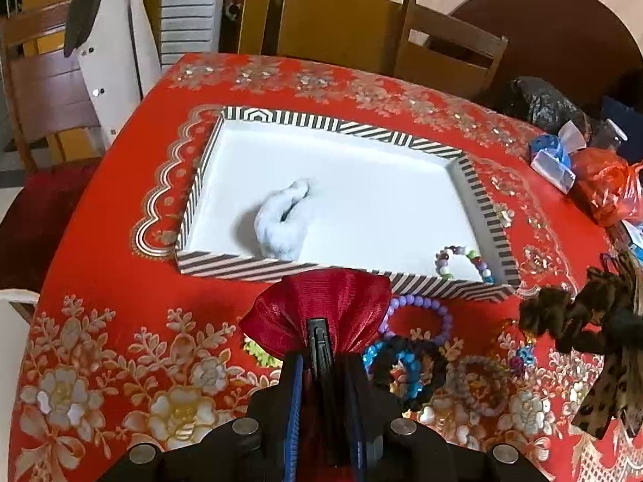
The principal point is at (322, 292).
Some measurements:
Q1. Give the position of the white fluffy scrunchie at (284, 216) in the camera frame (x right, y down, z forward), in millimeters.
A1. -30, -56, 271

